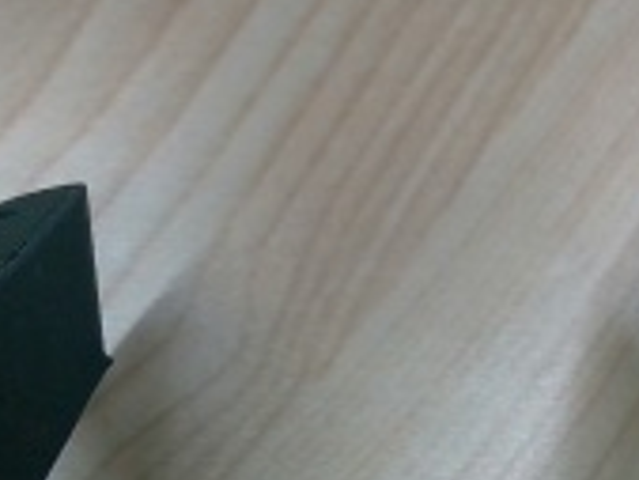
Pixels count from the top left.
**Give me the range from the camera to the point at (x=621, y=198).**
The camera is 11.7 centimeters from the point at (x=621, y=198).

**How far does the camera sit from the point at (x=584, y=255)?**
It's roughly 11.3 centimeters from the lens.

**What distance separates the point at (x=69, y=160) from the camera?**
It's roughly 12.0 centimeters from the lens.

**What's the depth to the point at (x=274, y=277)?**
Its depth is about 11.2 centimeters.

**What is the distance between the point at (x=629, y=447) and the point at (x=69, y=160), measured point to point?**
The distance is about 8.6 centimeters.

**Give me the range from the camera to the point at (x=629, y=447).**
Roughly 10.1 centimeters.

